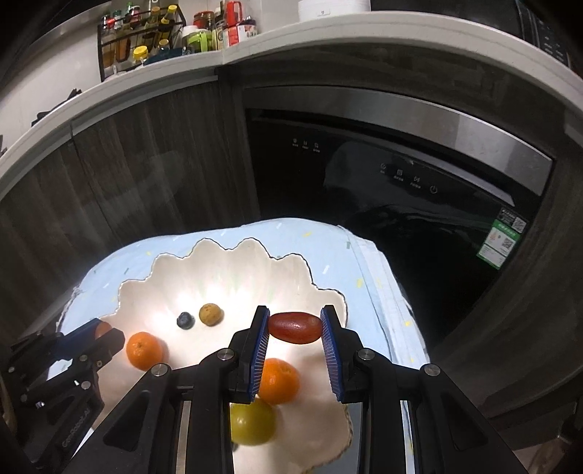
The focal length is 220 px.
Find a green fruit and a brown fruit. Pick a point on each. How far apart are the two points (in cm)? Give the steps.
Green fruit: at (251, 422), depth ≈ 13.2 cm
Brown fruit: at (294, 326), depth ≈ 11.0 cm
Gap in the image plane ≈ 9.7 cm
Depth gap = 13.2 − 11.0 = 2.2 cm
Total distance = √(gap in the image plane² + depth gap²) = √(9.7² + 2.2²) = 9.9 cm
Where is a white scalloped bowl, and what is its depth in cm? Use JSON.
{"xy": [241, 279], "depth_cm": 25.8}
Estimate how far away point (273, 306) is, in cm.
24.2
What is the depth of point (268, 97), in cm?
38.2
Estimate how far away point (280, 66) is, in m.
0.314
